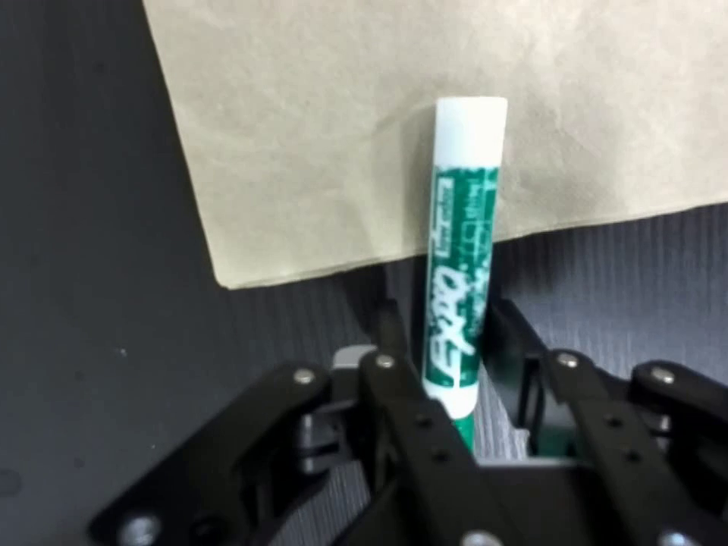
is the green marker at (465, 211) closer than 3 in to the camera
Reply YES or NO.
NO

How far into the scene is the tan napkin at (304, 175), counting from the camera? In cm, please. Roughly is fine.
around 16 cm

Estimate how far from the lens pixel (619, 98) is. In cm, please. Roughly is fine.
around 15 cm

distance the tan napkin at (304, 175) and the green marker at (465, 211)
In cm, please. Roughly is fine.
around 5 cm

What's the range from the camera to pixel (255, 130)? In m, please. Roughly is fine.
around 0.16 m

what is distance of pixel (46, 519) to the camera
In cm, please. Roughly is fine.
around 20 cm

